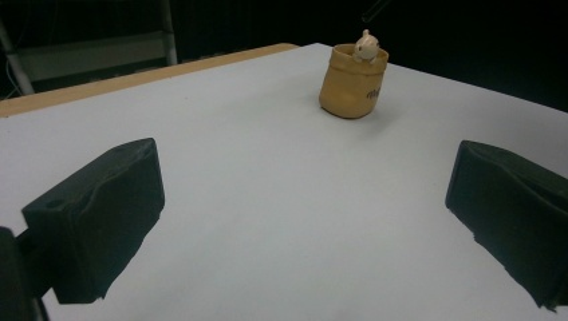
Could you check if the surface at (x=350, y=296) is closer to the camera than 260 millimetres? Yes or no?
Yes
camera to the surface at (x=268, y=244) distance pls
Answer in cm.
Approximately 20.8 centimetres
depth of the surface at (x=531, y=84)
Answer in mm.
Approximately 641 millimetres
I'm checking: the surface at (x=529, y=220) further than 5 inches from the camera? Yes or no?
No
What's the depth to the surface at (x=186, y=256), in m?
Approximately 0.194 metres
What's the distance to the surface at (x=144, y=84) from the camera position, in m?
Approximately 0.416 metres
